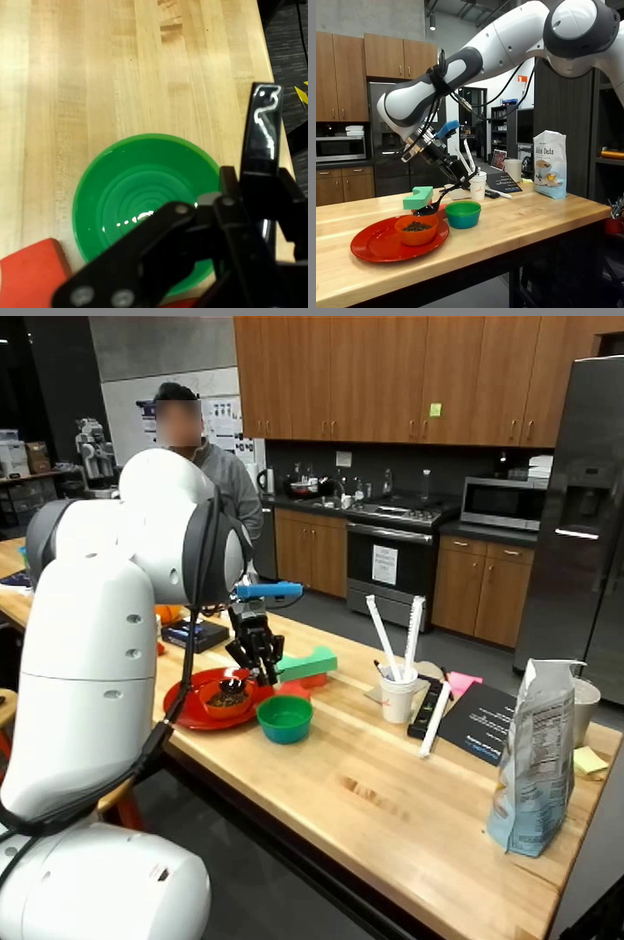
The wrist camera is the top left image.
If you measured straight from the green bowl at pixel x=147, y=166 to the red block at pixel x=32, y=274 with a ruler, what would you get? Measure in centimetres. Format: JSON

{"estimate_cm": 11.8}

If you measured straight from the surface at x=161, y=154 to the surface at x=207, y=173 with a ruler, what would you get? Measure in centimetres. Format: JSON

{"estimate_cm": 4.3}

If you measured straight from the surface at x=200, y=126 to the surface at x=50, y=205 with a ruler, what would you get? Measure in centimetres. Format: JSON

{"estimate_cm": 15.9}

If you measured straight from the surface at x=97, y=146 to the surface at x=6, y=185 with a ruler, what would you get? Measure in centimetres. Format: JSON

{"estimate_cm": 8.1}

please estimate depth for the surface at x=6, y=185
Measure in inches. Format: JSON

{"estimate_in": 11.3}

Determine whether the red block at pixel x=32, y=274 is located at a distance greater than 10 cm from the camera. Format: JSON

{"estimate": true}

